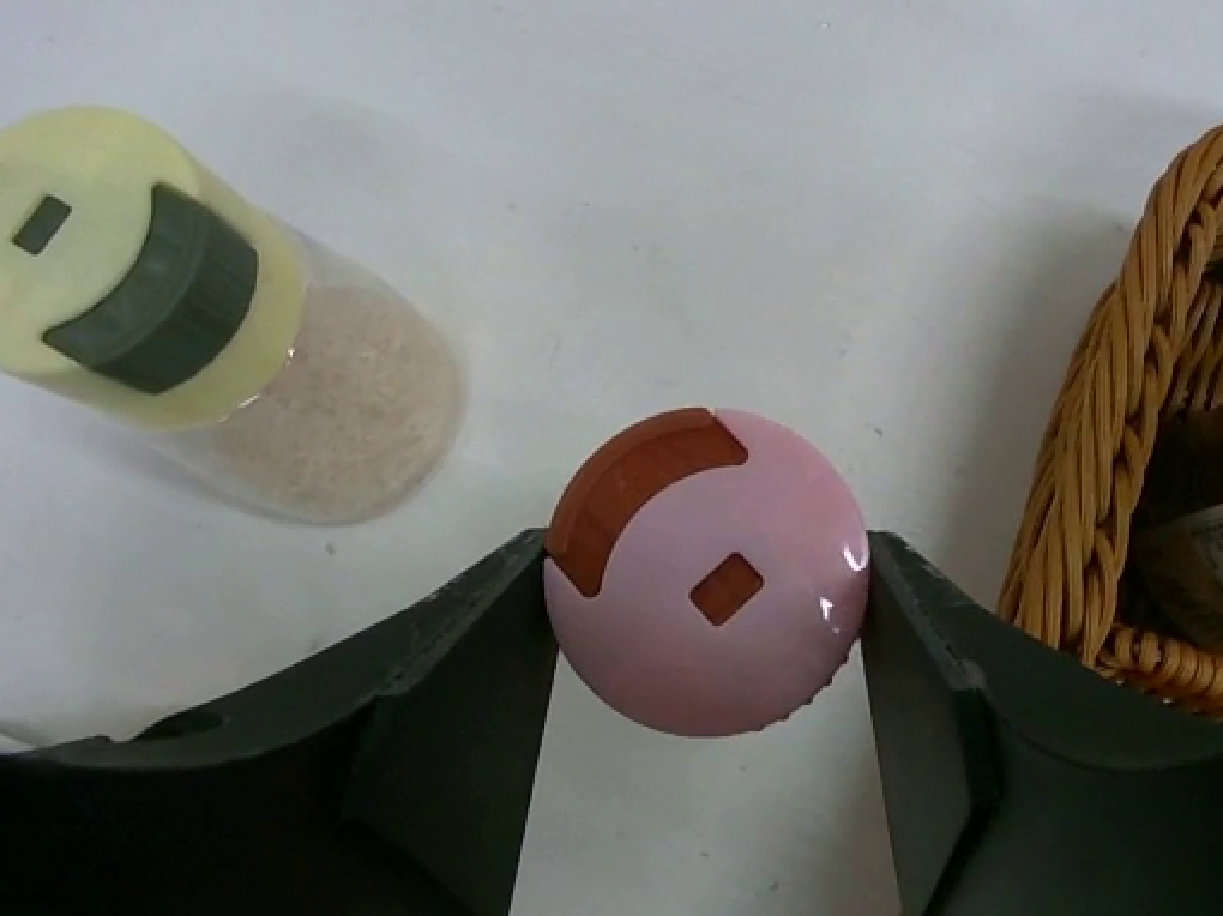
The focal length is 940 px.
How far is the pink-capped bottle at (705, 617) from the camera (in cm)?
13.6
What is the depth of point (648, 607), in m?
0.128
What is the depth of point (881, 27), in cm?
27.3
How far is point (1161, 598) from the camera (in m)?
0.214
